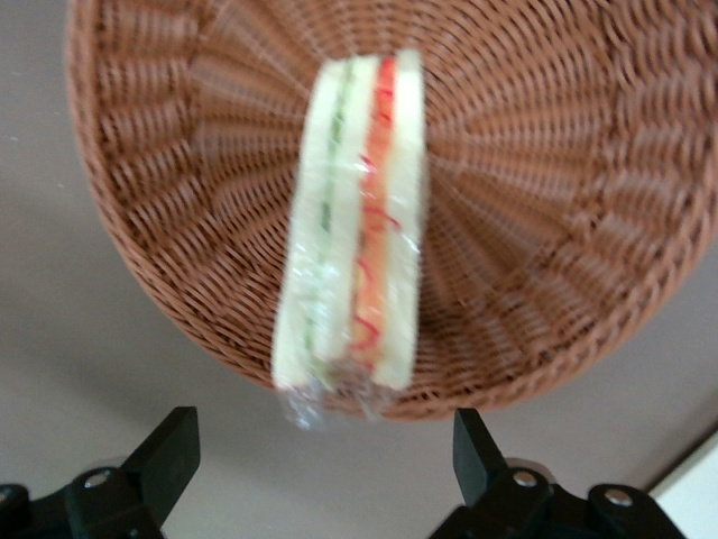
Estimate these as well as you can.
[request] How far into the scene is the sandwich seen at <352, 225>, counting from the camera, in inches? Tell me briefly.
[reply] From the lens, the sandwich seen at <352, 225> is about 6.5 inches away.
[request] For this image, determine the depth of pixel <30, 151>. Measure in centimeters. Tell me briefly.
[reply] Relative to the camera, pixel <30, 151> sits at a depth of 26.0 centimeters.
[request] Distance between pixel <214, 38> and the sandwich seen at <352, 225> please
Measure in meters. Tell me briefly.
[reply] Straight-line distance, pixel <214, 38> to the sandwich seen at <352, 225>: 0.136 meters.
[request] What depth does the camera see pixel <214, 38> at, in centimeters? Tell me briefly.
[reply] Relative to the camera, pixel <214, 38> sits at a depth of 22.0 centimeters.
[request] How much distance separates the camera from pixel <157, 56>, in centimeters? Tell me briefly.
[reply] In camera coordinates, pixel <157, 56> has a depth of 21.4 centimeters.
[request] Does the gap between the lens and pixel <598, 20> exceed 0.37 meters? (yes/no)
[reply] no
